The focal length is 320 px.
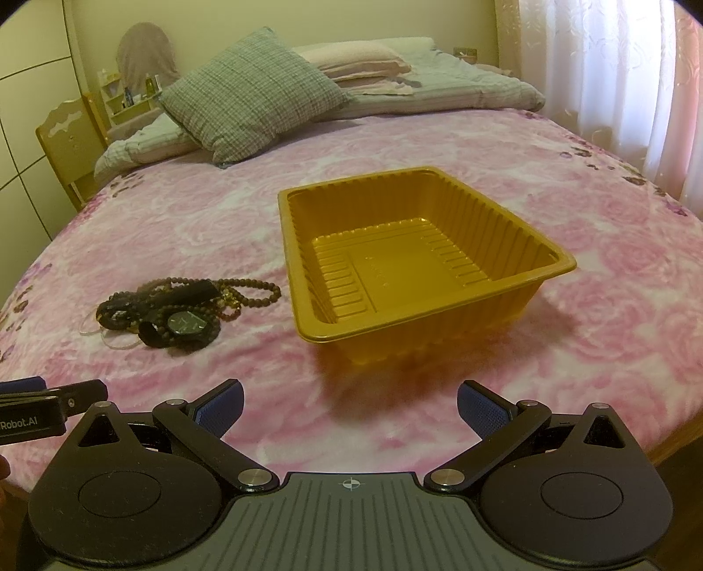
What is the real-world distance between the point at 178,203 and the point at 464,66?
3.796 ft

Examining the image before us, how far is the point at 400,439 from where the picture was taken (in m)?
0.192

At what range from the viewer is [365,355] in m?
0.234

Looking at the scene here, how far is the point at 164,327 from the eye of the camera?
266mm

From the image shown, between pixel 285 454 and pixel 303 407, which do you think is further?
pixel 303 407

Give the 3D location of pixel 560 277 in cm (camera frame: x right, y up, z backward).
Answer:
(21.1, 2.6, -28.3)

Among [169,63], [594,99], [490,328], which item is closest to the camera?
[490,328]

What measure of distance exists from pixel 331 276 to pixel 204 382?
165 millimetres

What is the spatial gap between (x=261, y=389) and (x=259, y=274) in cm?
16.6

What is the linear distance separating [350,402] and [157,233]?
46.9 cm

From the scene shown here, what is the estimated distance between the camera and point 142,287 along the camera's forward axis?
0.370 metres

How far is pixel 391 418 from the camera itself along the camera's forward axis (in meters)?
0.204

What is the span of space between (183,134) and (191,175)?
11.39 inches

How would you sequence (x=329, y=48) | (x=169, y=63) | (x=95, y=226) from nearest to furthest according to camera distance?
(x=95, y=226) < (x=329, y=48) < (x=169, y=63)

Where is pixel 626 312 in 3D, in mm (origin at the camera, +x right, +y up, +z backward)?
(260, -8, -230)

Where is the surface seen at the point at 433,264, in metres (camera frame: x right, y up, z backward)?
(0.086, 0.041, -0.336)

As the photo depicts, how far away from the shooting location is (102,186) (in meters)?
0.885

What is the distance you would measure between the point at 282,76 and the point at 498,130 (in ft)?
1.852

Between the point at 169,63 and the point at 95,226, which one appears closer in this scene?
the point at 95,226

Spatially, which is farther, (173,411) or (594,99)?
(594,99)

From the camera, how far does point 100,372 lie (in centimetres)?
25.8

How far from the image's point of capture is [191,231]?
475 millimetres

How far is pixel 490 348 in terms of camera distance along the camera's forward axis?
0.235 metres
